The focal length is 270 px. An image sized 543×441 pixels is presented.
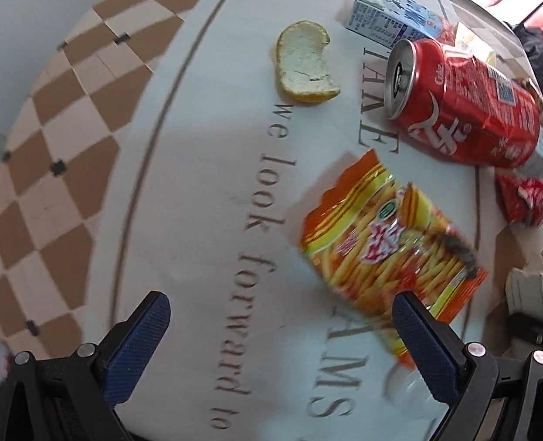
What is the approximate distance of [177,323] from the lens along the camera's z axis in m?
0.13

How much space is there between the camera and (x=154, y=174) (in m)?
0.14

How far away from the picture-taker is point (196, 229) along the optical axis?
13.9cm

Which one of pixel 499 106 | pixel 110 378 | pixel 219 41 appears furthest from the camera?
pixel 219 41

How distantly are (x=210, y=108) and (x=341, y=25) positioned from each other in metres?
0.13

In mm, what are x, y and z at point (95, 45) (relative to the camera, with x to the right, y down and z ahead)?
(-153, -147, 155)

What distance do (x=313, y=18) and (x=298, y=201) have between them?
15.3 cm

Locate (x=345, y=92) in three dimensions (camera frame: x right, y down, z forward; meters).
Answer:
(0.048, -0.084, 0.156)

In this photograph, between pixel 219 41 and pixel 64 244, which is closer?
pixel 64 244

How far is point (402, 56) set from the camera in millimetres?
129

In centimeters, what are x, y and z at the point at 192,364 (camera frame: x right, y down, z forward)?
(-4.4, 7.9, 12.9)

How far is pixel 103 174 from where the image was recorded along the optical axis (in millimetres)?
141

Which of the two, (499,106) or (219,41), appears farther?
(219,41)

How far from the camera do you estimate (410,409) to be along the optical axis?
0.419 ft

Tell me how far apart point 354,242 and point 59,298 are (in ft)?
0.61

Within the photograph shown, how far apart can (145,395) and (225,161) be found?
0.15 m

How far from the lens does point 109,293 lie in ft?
0.43

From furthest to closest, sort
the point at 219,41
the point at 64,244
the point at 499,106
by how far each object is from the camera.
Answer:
the point at 219,41, the point at 64,244, the point at 499,106

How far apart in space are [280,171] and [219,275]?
0.07 m

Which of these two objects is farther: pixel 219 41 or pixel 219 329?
pixel 219 41

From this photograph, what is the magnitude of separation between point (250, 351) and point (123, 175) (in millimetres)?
123

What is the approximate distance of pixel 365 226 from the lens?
135 mm

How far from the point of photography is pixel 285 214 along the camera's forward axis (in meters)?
0.14
